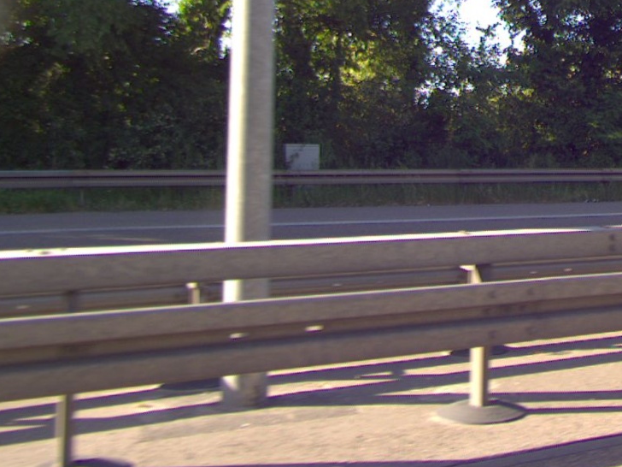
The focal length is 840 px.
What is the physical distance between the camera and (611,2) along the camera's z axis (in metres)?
22.8

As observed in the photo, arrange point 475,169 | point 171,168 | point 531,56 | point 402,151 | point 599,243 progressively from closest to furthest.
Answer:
point 599,243, point 171,168, point 475,169, point 402,151, point 531,56

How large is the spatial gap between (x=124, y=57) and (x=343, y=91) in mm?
5487

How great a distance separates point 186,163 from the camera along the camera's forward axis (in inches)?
803

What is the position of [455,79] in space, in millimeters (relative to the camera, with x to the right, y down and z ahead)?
(3810, -3920, 22160)

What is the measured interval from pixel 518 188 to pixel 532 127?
536 centimetres

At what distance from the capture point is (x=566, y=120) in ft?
77.9

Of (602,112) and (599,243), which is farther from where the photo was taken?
(602,112)

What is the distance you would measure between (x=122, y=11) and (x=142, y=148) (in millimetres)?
3071

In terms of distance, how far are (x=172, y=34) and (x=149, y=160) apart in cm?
282

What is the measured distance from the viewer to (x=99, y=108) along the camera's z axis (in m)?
20.4

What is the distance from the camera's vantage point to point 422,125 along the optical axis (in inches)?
897

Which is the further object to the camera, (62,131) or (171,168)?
(62,131)

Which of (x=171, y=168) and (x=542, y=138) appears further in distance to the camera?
(x=542, y=138)

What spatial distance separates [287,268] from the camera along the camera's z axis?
165 inches

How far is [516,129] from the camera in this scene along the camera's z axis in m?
23.7

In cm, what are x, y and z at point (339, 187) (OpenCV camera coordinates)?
(63, -93, 1841)

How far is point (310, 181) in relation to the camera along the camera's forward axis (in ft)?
60.7

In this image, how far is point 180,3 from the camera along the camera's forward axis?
2392cm

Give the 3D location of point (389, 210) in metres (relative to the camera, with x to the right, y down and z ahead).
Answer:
(1.50, -0.40, 16.31)

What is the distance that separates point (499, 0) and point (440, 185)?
29.5 feet

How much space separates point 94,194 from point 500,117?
11.0 m

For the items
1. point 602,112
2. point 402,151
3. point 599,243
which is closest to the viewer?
point 599,243
